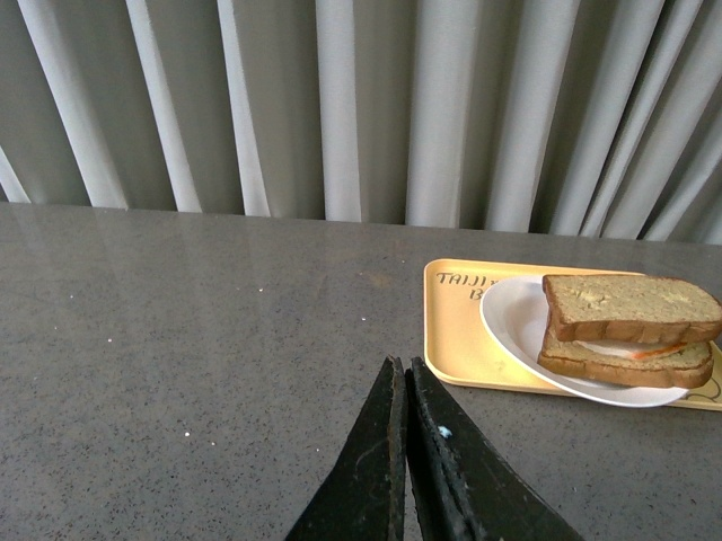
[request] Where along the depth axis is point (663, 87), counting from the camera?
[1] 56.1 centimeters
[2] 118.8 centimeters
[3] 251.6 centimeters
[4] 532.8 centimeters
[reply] [1]
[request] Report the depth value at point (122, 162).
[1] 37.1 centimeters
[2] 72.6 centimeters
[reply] [2]
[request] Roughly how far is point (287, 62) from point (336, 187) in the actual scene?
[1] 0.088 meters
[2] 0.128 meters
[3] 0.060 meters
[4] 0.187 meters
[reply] [4]
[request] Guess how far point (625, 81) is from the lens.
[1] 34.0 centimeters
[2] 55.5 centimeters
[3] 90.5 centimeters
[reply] [2]
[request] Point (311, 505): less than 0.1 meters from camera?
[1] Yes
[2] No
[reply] [1]
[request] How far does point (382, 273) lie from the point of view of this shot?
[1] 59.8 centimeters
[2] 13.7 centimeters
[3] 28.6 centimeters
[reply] [1]
